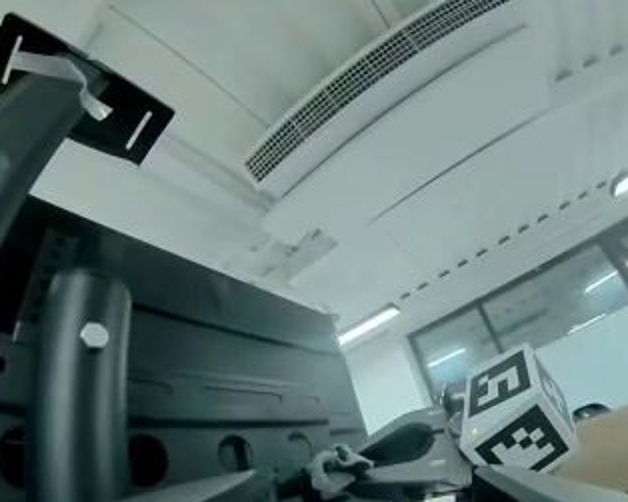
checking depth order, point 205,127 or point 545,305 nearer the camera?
Going with point 205,127.
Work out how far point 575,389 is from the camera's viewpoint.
2.14 m.
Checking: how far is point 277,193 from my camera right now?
Depth: 1.59 m.
